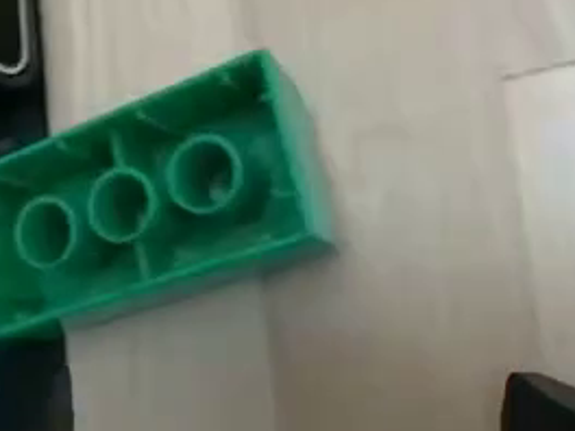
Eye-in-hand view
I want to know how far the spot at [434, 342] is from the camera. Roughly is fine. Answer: About 12 centimetres from the camera.
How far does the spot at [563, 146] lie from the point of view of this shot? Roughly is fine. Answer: Close to 12 centimetres.
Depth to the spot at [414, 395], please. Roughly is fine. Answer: Its depth is about 12 centimetres.
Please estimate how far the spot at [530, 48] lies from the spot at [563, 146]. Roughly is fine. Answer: 2 centimetres
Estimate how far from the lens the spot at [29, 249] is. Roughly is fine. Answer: Close to 12 centimetres.
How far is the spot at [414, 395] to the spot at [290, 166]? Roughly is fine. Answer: That's roughly 4 centimetres.
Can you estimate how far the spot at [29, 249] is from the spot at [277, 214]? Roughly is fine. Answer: roughly 4 centimetres
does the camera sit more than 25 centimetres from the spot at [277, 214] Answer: no
